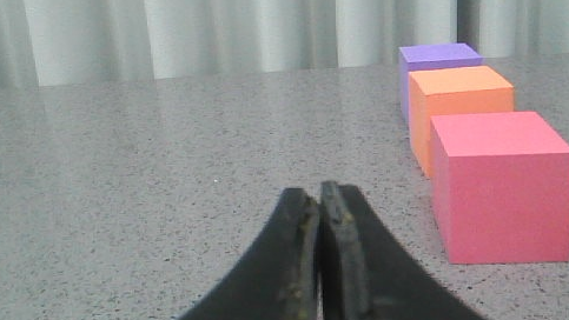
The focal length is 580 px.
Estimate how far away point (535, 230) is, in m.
0.287
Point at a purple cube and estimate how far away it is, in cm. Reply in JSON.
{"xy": [441, 55], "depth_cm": 48.1}
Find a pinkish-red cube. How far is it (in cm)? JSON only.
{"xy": [503, 166], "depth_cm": 27.9}
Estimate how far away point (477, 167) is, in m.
0.280
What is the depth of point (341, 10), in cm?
69.8
